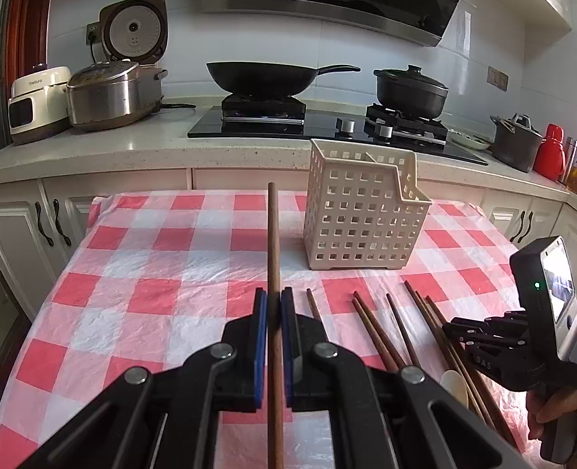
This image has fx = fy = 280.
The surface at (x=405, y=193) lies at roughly 357 millimetres from the camera.
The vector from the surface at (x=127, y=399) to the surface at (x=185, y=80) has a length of 1080 millimetres.
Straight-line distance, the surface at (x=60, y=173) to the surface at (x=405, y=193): 643 millimetres.
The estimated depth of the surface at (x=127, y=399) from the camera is 50 millimetres.
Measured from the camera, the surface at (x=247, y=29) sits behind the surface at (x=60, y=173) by 373 millimetres.
